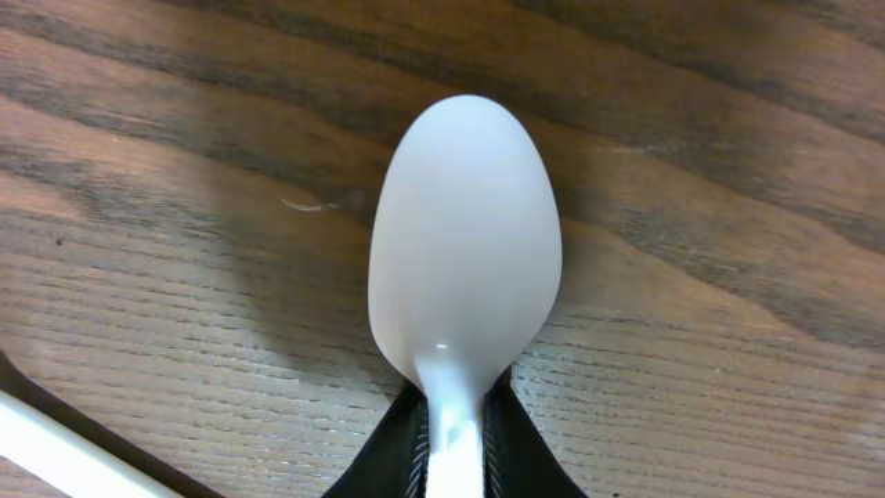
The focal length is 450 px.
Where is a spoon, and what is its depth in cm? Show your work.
Pixel: (465, 260)
Edges: (369, 293), (553, 300)
Span in the image = √((553 − 369)² + (300 − 293)²) = 184 px
Actual span ≈ 3.4 cm
Distance = focal length × actual span / span in the image = 450 × 3.4 / 184 = 8.3 cm
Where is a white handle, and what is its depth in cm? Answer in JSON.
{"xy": [42, 444], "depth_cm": 9.5}
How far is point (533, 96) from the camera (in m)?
0.07
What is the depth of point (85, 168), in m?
0.07
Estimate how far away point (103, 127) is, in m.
0.07
